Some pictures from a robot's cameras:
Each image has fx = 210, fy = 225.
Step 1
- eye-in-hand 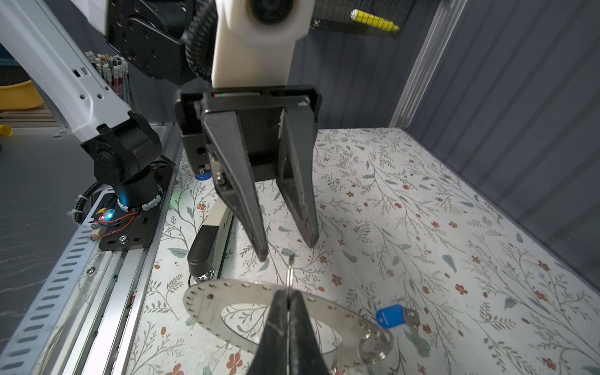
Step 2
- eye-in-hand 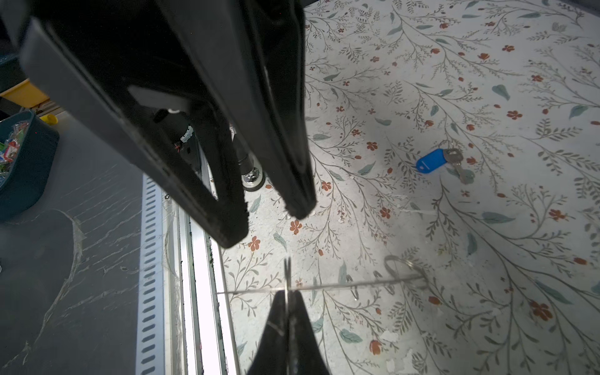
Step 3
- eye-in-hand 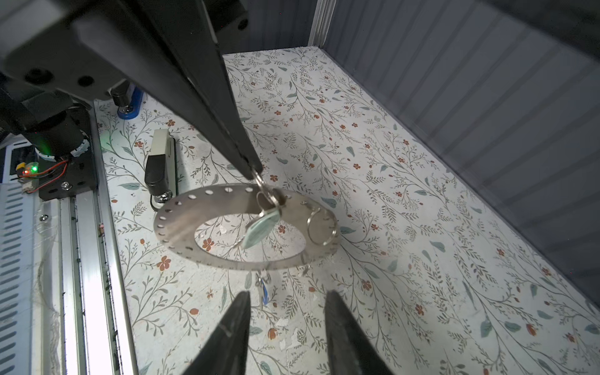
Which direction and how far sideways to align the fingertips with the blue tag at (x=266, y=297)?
About 31 mm to the left, I think.
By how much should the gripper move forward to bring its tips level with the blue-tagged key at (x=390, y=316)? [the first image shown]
Something like 119 mm.
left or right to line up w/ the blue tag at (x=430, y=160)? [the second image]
For the blue tag at (x=430, y=160), it's right.
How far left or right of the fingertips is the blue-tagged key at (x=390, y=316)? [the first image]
Roughly 144 mm to the right.
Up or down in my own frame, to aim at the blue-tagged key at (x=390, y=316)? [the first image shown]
Head down to aim at the blue-tagged key at (x=390, y=316).
